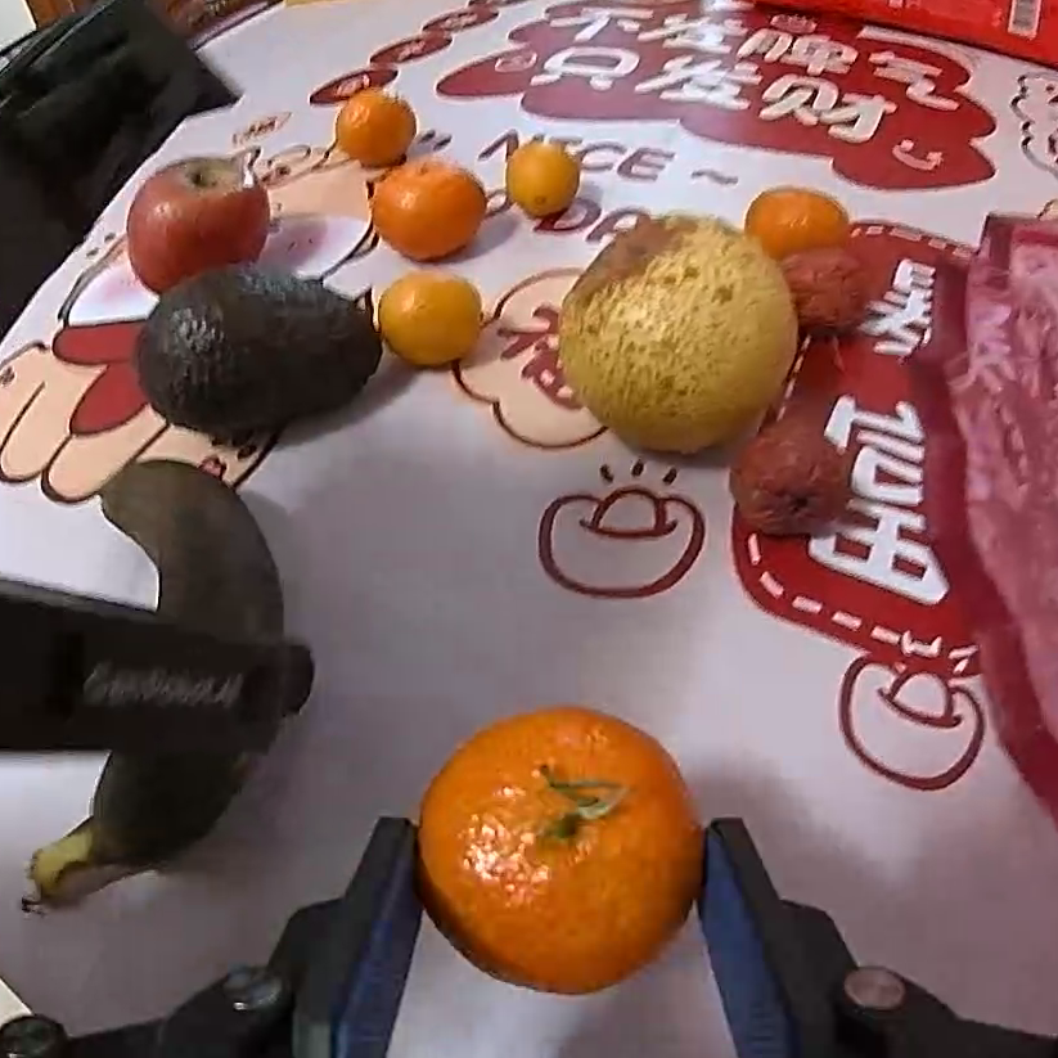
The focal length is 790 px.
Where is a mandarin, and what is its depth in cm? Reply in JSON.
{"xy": [558, 868], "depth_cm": 10.1}
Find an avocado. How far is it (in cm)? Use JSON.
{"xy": [256, 347], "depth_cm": 21.4}
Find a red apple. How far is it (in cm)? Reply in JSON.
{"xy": [198, 219], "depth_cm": 25.5}
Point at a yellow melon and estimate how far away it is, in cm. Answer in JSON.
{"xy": [680, 334], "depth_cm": 18.2}
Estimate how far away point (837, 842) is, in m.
0.169
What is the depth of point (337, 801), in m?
0.185
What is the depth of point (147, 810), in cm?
15.8
